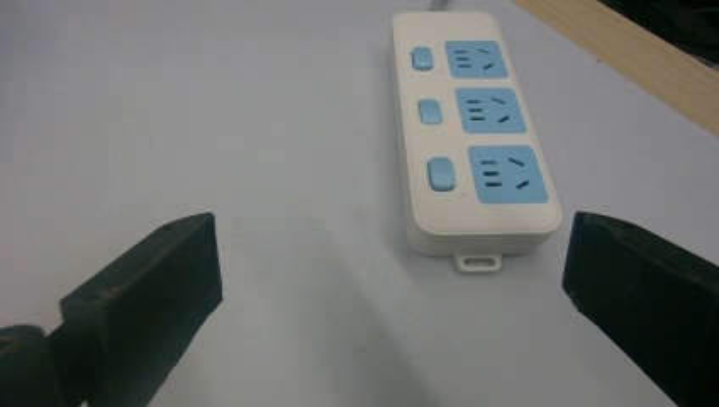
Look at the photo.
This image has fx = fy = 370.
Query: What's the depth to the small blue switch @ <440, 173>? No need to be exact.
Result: 7 in
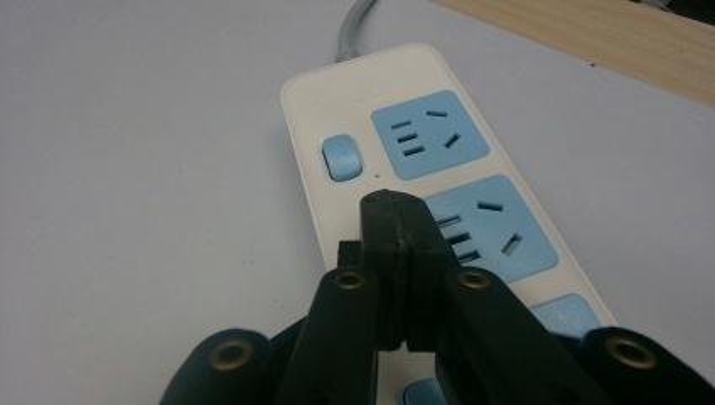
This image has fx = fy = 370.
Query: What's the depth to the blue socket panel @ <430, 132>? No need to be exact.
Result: 5 in
